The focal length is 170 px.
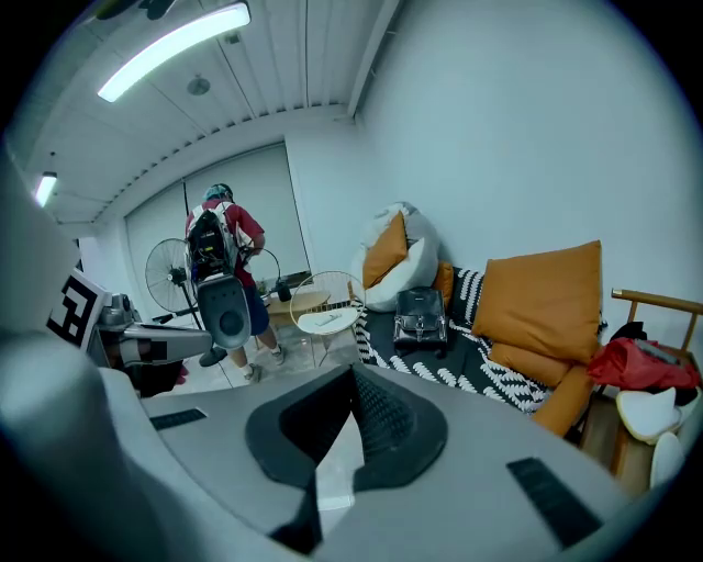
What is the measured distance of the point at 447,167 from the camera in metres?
0.847

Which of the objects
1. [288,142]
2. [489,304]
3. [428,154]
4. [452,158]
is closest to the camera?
[489,304]

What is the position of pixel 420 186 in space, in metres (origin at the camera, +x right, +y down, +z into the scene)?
(0.528, -0.765, 1.155)

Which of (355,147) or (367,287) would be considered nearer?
(367,287)

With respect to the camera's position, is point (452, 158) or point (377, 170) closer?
point (452, 158)

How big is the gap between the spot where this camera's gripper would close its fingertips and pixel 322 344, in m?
1.584

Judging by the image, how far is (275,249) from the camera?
2126 mm

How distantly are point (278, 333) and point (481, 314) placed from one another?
1973mm

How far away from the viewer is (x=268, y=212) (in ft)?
6.589

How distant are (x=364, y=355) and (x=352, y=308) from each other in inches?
14.17

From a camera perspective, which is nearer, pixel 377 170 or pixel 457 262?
pixel 457 262

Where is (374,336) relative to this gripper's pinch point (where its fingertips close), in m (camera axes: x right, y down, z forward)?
(0.132, 0.270, 0.863)

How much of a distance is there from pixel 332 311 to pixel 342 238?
1199 millimetres

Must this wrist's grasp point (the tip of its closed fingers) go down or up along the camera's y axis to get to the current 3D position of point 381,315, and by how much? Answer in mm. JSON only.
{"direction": "down", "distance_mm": 178}

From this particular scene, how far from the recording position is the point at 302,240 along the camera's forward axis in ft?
7.112

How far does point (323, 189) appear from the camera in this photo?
1.943 meters

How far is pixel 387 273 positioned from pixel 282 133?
2.312 metres

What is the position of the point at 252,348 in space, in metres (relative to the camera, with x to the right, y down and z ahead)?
(-1.135, 0.739, 1.635)

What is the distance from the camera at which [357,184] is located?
199.4cm

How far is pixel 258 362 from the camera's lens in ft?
4.643

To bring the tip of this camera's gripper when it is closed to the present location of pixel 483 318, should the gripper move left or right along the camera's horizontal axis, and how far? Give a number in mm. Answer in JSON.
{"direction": "right", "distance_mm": 574}

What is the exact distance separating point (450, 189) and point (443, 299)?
70.2 centimetres

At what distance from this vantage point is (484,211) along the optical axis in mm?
702

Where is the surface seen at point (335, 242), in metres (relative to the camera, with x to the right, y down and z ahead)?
(-0.227, -0.527, 2.107)

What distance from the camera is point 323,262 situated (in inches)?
84.49

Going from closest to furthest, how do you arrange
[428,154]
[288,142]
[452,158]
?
[452,158] < [428,154] < [288,142]

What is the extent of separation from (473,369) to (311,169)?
2.456 m
